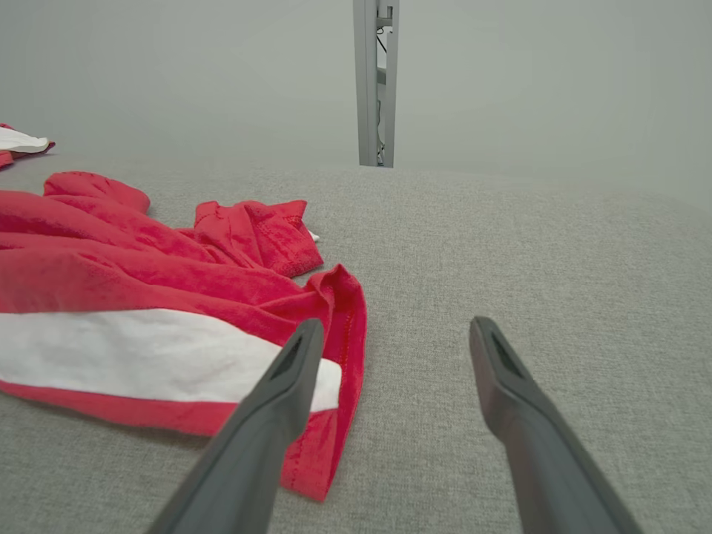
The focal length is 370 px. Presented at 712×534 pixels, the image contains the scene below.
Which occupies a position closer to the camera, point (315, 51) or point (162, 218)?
point (162, 218)

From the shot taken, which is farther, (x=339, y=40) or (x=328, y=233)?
(x=339, y=40)

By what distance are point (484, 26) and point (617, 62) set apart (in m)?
0.217

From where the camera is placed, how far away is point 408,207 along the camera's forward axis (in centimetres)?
32.1

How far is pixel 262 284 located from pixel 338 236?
4.00 inches

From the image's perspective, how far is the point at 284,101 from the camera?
691mm

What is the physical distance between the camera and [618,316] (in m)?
0.206

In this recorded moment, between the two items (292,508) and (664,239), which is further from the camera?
(664,239)

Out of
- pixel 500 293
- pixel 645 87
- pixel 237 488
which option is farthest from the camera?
pixel 645 87

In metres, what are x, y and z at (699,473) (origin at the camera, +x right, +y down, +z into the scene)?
(0.147, 0.088, 0.133)

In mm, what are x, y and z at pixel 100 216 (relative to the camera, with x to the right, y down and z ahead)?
(-140, -27, 214)

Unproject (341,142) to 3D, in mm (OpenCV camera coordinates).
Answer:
(-26, -232, 713)

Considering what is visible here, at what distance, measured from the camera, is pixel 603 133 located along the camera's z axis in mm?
609

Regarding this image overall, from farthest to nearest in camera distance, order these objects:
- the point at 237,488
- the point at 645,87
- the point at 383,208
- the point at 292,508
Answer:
the point at 645,87
the point at 383,208
the point at 292,508
the point at 237,488

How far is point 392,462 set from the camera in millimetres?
144

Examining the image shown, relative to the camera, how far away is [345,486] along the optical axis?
5.42 inches

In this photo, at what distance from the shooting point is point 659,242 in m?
0.280

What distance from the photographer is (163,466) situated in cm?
14.8

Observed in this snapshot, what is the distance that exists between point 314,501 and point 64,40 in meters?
0.899

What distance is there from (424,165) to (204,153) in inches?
17.21

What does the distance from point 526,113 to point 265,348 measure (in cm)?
64.8

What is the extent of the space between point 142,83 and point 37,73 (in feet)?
0.704

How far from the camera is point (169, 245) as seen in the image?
205 mm
